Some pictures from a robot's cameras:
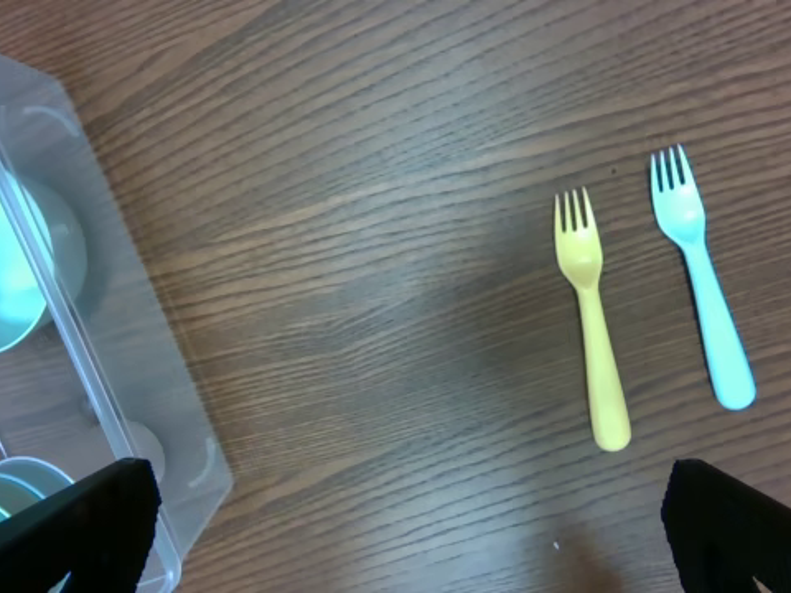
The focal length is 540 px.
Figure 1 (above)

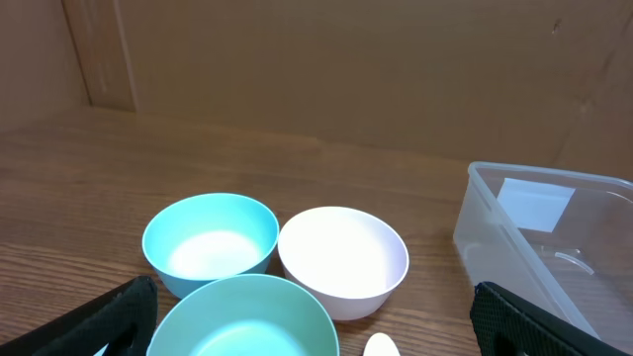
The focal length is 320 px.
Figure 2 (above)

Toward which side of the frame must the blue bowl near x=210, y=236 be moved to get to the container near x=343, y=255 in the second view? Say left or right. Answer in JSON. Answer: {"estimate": "right"}
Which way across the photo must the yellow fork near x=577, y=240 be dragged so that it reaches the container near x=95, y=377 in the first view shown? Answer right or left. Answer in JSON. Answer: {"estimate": "left"}
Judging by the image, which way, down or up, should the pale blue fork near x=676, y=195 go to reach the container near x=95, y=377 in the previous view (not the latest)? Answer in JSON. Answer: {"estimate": "down"}
